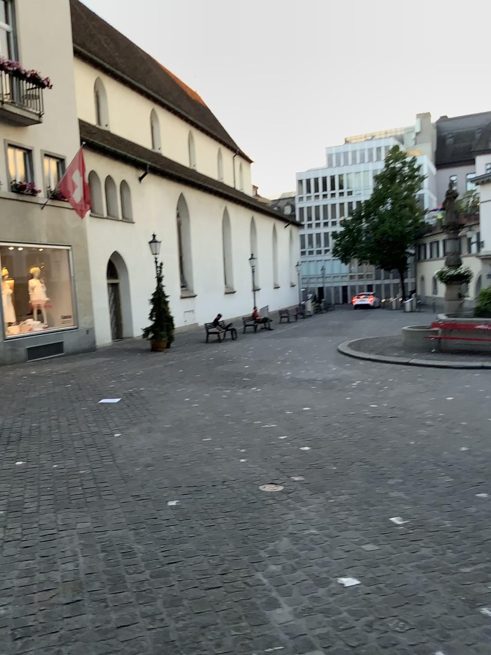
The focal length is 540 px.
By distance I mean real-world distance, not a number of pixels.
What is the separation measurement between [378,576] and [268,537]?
73 cm

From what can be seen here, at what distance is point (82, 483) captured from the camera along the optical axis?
441 centimetres

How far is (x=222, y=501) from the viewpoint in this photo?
3.91 metres

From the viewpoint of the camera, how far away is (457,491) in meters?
4.10

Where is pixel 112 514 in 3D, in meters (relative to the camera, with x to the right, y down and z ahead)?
(-0.90, 1.33, 3.72)

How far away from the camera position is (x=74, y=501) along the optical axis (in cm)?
401

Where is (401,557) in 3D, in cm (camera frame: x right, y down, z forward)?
(86, 131, 299)

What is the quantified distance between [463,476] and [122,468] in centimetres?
287

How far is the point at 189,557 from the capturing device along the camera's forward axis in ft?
9.93

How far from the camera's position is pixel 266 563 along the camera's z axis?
294cm

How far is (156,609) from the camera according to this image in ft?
8.28

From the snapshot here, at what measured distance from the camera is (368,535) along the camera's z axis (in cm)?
331

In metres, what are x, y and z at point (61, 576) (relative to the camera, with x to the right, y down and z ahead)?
(-0.96, 1.34, 2.86)

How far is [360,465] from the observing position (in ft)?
15.6
